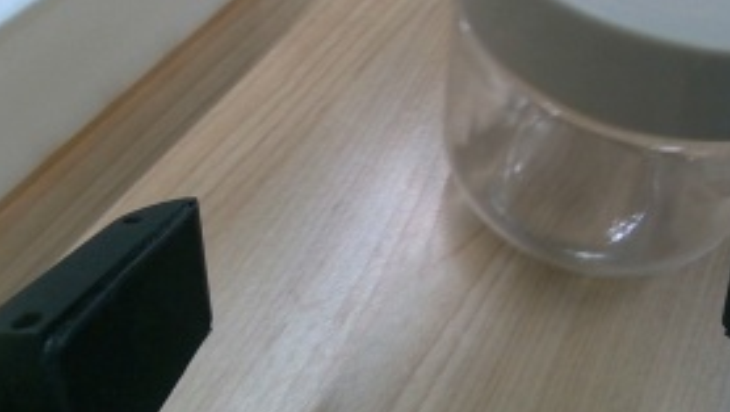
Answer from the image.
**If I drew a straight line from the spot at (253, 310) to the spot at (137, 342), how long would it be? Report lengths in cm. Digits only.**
7.9

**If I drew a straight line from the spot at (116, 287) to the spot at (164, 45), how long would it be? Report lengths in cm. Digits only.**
14.1

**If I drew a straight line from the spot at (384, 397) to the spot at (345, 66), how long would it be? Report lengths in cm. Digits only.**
11.2

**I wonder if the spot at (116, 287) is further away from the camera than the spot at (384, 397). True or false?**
false

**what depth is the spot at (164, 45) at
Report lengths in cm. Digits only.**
19.2

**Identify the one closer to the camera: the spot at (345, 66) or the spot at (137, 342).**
spot at (137, 342)

